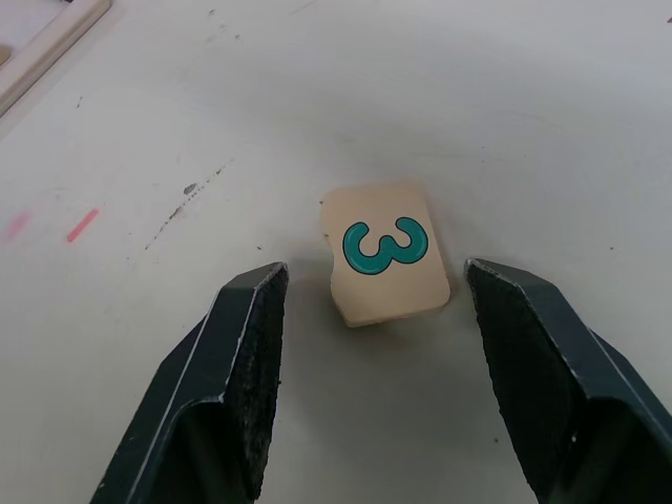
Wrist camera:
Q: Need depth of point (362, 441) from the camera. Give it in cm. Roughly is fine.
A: 8 cm
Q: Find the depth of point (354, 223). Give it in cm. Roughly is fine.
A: 11 cm
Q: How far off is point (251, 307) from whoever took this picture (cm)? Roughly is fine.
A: 8 cm
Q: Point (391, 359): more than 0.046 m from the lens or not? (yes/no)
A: yes
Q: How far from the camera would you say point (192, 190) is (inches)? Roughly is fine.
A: 5 in
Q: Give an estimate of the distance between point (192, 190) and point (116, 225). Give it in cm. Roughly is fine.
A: 2 cm
